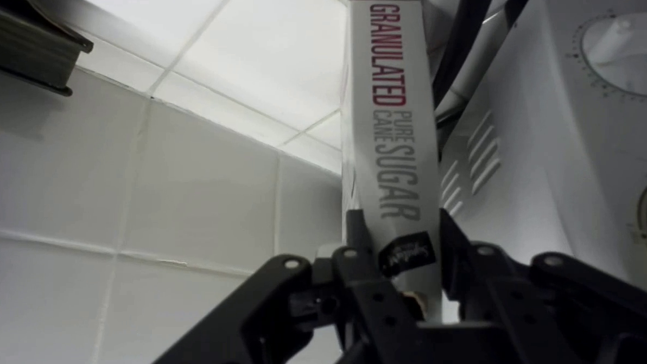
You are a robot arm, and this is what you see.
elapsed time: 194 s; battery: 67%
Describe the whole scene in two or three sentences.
A black gripper reaches up from the bottom of the view towards a tall, narrow package of sugar. White tiles fill much of the background, and a white appliance with vents and a dial stands on the right. Part of a dark object shows in the top left corner.
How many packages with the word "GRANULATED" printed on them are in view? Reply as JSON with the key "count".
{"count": 1}
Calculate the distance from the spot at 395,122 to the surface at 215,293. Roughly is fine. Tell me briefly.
My estimate is 17 cm.
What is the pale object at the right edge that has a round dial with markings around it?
It looks like a white kitchen appliance with vents and a control knob.
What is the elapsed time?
The elapsed time is 194 s.
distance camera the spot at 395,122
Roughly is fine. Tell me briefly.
Depth: 17 cm.
